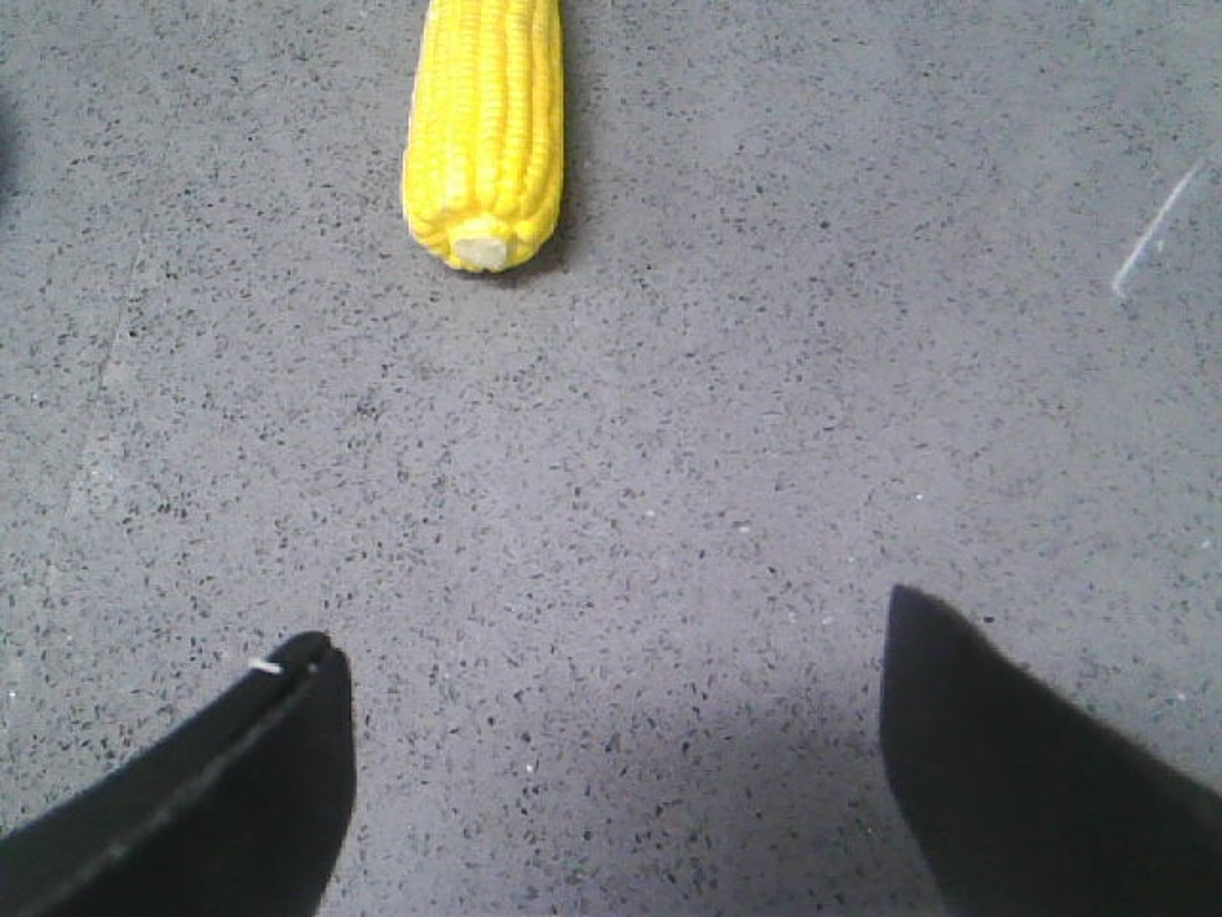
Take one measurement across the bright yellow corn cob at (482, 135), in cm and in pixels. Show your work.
Actual size ≈ 4.9 cm
Endpoints: (409, 135), (562, 135)
Size in pixels = 562 − 409 = 153 px
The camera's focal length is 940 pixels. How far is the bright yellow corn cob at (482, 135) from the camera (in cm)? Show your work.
Distance = focal length × actual size ÷ size in pixels = 940 × 4.9 ÷ 153 = 30.1 cm
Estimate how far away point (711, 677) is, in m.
0.257
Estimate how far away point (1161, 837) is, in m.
0.068
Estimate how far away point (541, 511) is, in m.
0.280
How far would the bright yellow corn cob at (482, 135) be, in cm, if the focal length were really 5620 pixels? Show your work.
Distance = focal length × actual size ÷ size in pixels = 5620 × 4.9 ÷ 153 = 180.0 cm
